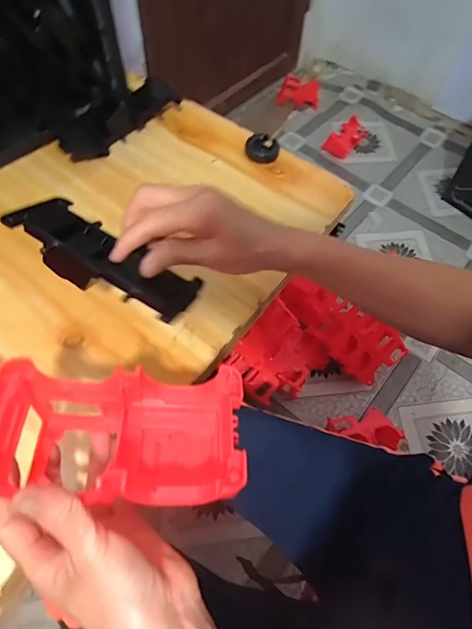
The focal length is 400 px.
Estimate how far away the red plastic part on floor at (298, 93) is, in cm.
148.4
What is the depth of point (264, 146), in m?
0.548
